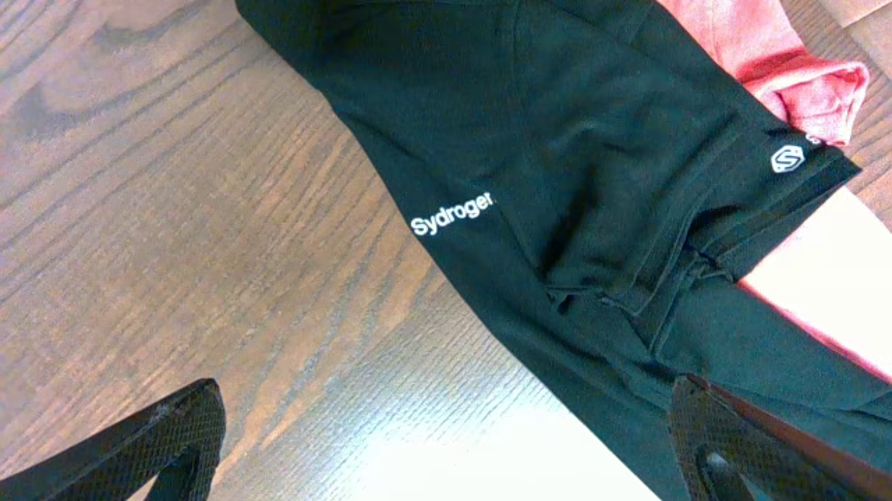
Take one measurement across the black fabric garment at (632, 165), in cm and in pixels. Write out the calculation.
Physical size ≈ 22.3 cm
Edges: (482, 319), (724, 72)
Size in pixels = √((724 - 482)² + (319 - 72)²) = 346 px
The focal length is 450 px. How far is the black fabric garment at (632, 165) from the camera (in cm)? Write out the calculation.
Distance from the camera = focal length · physical size / size in pixels = 450 · 22.3 / 346 = 29.0 cm
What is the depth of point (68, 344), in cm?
30.5
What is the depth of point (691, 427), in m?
0.085
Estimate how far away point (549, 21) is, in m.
0.290
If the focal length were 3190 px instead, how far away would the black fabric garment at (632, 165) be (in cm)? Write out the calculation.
Distance from the camera = focal length · physical size / size in pixels = 3190 · 22.3 / 346 = 205.6 cm
